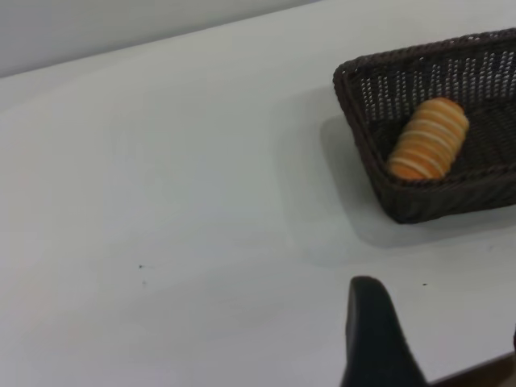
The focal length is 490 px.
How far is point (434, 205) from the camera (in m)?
0.492
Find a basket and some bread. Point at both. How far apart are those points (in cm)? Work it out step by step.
Basket: at (470, 68), depth ≈ 58.5 cm
Bread: at (432, 137), depth ≈ 52.9 cm
Gap in the image plane ≈ 10.7 cm
Depth gap = 58.5 - 52.9 = 5.6 cm
Distance = √(gap in the image plane² + depth gap²) = √(10.7² + 5.6²) = 12.1 cm
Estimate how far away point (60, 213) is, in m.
0.569
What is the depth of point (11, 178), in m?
0.599
